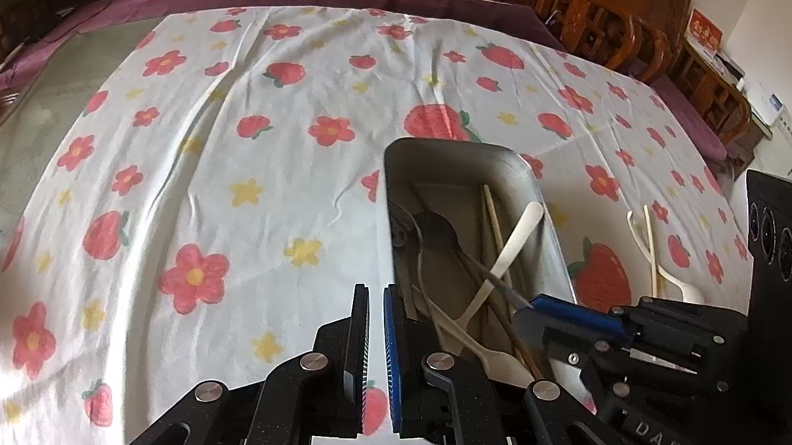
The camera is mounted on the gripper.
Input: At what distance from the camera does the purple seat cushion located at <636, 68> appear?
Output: approx. 69.9 centimetres
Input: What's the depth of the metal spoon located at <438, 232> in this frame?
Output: approx. 26.7 centimetres
